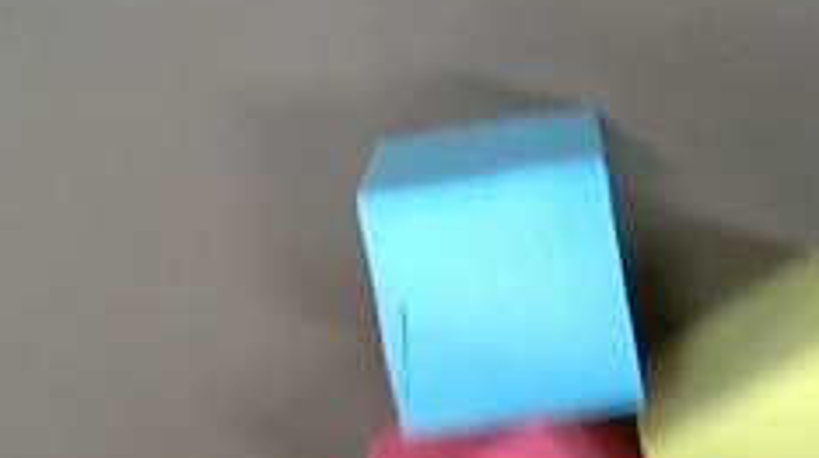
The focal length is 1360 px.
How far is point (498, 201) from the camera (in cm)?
31.6
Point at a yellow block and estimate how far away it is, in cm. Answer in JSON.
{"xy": [796, 449], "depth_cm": 32.4}
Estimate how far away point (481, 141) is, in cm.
35.5
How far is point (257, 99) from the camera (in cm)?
37.4
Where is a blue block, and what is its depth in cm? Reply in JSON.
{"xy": [491, 239], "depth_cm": 31.8}
